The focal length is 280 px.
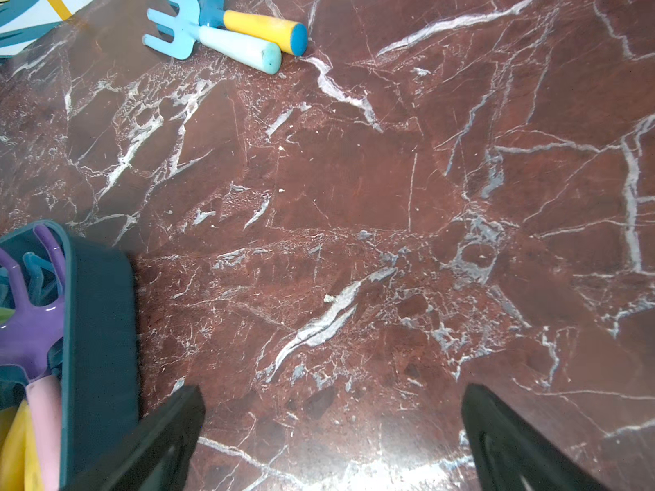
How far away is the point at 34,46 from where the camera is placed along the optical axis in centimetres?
44.1

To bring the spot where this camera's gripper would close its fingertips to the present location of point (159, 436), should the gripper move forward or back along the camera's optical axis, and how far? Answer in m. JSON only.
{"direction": "back", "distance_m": 0.021}

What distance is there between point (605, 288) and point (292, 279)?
210 mm

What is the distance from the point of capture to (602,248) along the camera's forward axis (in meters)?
0.17

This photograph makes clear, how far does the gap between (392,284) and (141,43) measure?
16.85 inches

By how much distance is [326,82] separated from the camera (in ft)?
0.86

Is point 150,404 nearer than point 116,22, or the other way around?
point 150,404

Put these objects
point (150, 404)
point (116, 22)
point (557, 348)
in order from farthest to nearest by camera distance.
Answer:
point (116, 22)
point (150, 404)
point (557, 348)

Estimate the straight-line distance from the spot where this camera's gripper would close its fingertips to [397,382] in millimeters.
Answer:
114

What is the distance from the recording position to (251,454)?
0.695 ft

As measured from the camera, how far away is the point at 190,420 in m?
0.09

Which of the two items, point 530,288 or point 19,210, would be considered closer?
point 530,288

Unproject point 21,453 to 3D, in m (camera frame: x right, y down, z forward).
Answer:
(-0.234, 0.149, 0.216)

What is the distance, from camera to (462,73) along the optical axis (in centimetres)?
22.3

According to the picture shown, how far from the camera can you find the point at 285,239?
9.44 inches

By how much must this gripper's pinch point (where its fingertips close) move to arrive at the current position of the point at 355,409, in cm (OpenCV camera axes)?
(1.9, 5.9, 10.1)

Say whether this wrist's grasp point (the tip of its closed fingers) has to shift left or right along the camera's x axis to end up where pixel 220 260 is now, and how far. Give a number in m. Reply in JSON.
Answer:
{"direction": "left", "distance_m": 0.100}

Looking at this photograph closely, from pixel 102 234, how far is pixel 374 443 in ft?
1.10

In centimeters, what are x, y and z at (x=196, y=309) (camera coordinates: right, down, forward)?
(-11.9, 5.4, 25.2)

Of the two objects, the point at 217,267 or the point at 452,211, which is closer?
the point at 452,211

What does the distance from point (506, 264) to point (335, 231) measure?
0.12m

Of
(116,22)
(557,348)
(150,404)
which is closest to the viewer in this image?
(557,348)

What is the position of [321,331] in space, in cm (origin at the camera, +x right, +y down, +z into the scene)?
(-0.5, 6.2, 21.5)

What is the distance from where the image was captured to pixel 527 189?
192mm

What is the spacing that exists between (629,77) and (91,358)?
0.43 meters

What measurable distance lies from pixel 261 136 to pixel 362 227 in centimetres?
13.5

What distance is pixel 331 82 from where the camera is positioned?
25.9cm
